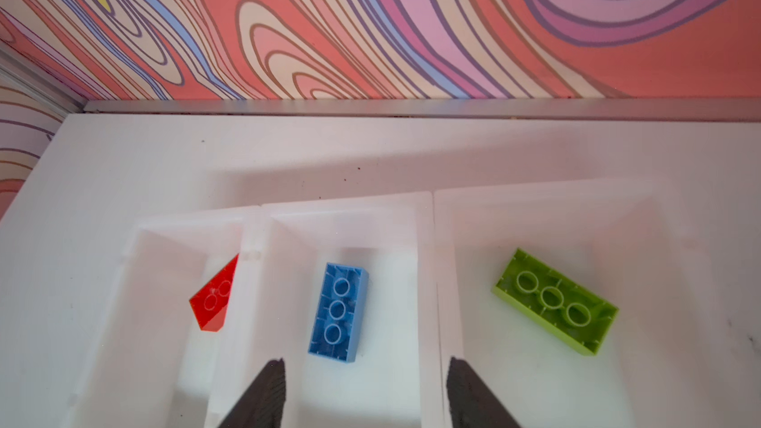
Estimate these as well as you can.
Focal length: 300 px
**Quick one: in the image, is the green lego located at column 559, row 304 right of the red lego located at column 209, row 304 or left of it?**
right

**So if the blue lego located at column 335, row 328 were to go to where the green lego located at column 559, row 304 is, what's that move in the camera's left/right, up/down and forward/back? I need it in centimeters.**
14.5 centimetres right, 2.9 centimetres up and 3.9 centimetres back

